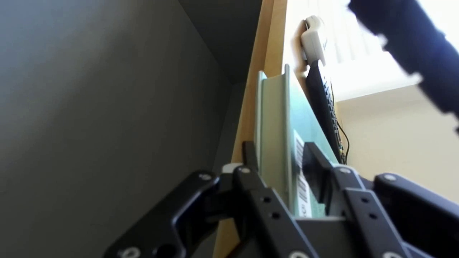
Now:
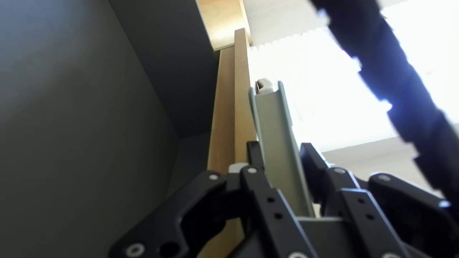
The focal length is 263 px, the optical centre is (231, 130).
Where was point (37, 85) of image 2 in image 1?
[90, 55]
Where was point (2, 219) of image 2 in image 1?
[82, 169]
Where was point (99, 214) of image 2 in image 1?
[158, 161]
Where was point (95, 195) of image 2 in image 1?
[153, 145]
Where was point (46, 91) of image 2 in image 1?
[98, 60]
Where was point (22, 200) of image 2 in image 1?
[94, 153]
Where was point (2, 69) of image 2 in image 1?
[60, 47]
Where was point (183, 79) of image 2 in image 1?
[227, 24]
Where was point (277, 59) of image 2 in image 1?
out of view
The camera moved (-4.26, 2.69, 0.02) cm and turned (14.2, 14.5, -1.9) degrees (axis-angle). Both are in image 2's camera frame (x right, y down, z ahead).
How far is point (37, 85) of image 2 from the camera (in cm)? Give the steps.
Same point in image 1: (90, 55)
Lens distortion: small
With the camera's turn undone = (90, 55) rotated by (-14.2, -14.5, 1.9) degrees = (0, 108)
Shift in x = 0 - 37 = -37 px
Pixels from centre = 0 - 231 = -231 px
Depth = (focal length * move right - pixels from centre * move ahead) / shift = (263 * (-4.26) - (-231) * 0.02) / (-37) = (-1120.38 - (-4.62)) / (-37) = -1115.76 / (-37) = 30.2 cm
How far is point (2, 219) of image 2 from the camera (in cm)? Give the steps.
Same point in image 1: (82, 169)
Lens distortion: small
With the camera's turn undone = (82, 169) rotated by (-14.2, -14.5, 1.9) degrees = (-45, 249)
Shift in x = -45 - 2 = -47 px
Pixels from centre = -45 - 231 = -276 px
Depth = (focal length * move right - pixels from centre * move ahead) / shift = (263 * (-4.26) - (-276) * 0.02) / (-47) = (-1120.38 - (-5.52)) / (-47) = -1114.86 / (-47) = 23.7 cm
